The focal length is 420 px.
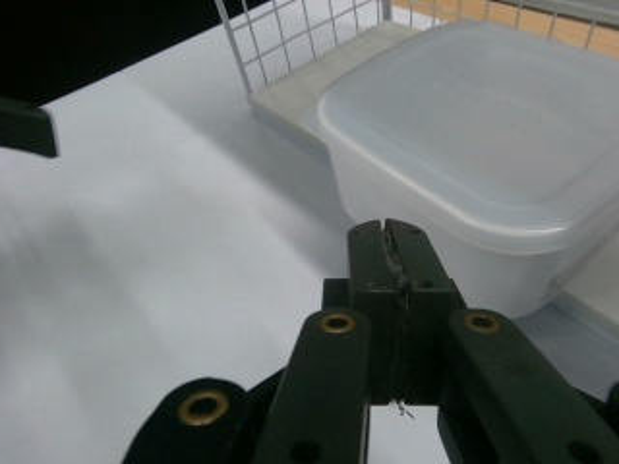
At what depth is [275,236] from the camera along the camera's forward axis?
0.249 meters

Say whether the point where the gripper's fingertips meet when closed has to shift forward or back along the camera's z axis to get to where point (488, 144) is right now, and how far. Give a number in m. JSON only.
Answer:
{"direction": "forward", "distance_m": 0.040}

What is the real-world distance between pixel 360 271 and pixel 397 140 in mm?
92

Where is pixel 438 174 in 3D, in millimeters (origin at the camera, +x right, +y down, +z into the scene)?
(46, -20, 145)

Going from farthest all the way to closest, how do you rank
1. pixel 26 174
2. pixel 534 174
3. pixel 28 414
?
pixel 26 174 → pixel 28 414 → pixel 534 174

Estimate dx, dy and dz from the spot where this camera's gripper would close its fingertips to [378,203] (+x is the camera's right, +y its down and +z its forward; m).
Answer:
(0.012, -0.019, 0.076)

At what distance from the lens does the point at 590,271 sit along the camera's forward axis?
17.5cm

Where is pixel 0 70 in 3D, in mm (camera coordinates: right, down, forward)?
(-325, -172, 475)

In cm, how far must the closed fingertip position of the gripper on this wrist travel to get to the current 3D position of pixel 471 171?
5.7

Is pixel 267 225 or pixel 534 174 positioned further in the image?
pixel 267 225

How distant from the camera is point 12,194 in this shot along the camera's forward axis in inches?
12.84

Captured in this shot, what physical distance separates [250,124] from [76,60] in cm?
29.8

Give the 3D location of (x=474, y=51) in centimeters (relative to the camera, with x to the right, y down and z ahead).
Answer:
(7.9, -8.7, 19.4)

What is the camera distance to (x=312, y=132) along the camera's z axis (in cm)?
28.0

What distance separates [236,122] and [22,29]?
314 millimetres

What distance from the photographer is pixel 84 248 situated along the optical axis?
0.275 metres

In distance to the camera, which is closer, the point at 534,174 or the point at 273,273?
the point at 534,174

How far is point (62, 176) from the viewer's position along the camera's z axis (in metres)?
0.329

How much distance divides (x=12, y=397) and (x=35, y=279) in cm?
7.4

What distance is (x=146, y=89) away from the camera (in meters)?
0.394

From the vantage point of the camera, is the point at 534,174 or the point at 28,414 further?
the point at 28,414

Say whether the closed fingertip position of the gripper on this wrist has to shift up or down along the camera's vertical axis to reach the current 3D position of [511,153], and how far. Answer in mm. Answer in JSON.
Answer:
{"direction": "up", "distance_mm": 35}

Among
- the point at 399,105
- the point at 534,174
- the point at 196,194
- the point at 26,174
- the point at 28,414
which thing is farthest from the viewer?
the point at 26,174

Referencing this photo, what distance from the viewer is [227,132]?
32.7 centimetres

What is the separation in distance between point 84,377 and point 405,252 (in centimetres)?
19.4

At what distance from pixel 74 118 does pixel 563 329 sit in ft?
1.323

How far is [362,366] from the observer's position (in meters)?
0.061
